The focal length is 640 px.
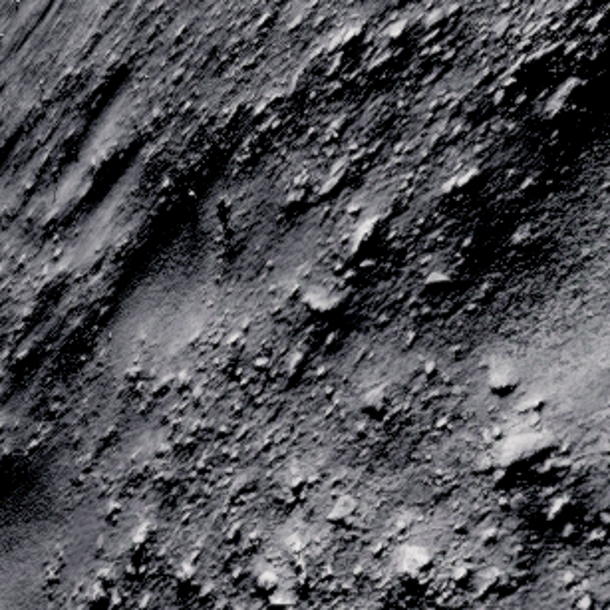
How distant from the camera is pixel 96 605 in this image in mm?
2351

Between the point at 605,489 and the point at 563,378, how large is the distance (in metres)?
0.26

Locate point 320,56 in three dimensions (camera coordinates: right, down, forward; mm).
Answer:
(90, -1032, 2791)

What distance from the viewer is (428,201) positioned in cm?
190

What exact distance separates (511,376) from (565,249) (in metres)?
0.33

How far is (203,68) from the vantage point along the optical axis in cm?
375

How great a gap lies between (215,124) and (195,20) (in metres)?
1.22

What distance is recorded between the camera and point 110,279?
3497 millimetres

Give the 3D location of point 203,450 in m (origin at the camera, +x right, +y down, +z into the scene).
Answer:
(-0.33, 0.51, 2.24)

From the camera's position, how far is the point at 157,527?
2251 mm

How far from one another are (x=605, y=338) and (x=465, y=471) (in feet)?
1.43

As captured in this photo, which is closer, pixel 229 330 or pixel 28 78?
pixel 229 330

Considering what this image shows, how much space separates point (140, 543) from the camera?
2295 millimetres

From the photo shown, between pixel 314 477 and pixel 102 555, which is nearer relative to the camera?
pixel 314 477

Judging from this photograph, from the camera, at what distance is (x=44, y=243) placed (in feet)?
15.0

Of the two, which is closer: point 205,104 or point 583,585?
point 583,585

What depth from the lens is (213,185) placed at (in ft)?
10.00

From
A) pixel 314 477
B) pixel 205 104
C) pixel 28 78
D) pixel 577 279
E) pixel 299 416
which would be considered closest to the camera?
pixel 577 279

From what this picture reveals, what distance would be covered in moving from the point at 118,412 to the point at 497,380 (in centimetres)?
186

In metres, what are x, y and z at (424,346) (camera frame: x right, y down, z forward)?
(0.33, 0.12, 1.67)

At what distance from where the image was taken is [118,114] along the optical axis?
14.9 ft

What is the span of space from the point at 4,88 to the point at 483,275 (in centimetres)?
789

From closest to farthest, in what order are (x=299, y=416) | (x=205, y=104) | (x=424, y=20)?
(x=299, y=416)
(x=424, y=20)
(x=205, y=104)
